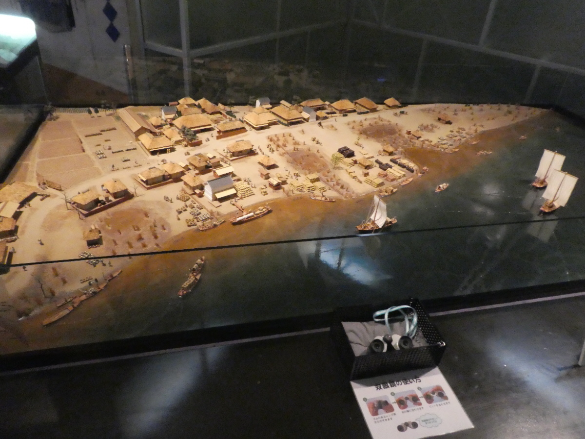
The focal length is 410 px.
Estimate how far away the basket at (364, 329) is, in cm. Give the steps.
Endpoints: (335, 347), (438, 329)
Real size ≈ 23.9 cm
Size in the image = √((438 − 335)² + (347 − 329)²) = 105 px
Distance from the camera = focal length × real size / size in the image = 410 × 23.9 / 105 = 93.3 cm
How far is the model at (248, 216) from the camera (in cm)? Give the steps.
Endpoints: (231, 223), (270, 208)
Real size ≈ 14.4 cm
Size in the image = √((270 − 231)² + (223 − 208)²) = 42 px
Distance from the camera = focal length × real size / size in the image = 410 × 14.4 / 42 = 140.6 cm
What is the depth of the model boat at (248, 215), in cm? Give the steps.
Endpoints: (231, 223), (270, 208)
Real size ≈ 14.3 cm
Size in the image = √((270 − 231)² + (223 − 208)²) = 42 px
Distance from the camera = focal length × real size / size in the image = 410 × 14.3 / 42 = 139.6 cm
